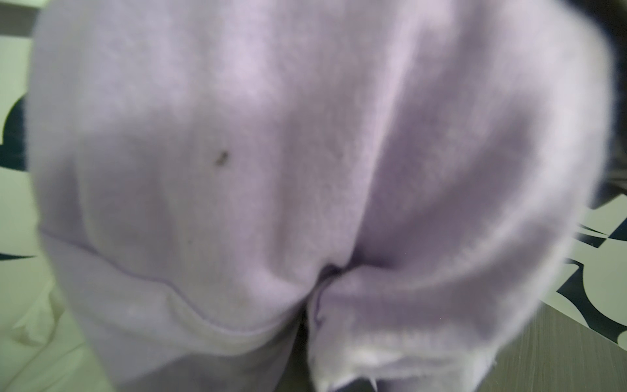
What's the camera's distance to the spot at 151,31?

5.0 centimeters

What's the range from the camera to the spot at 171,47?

5.0 centimeters

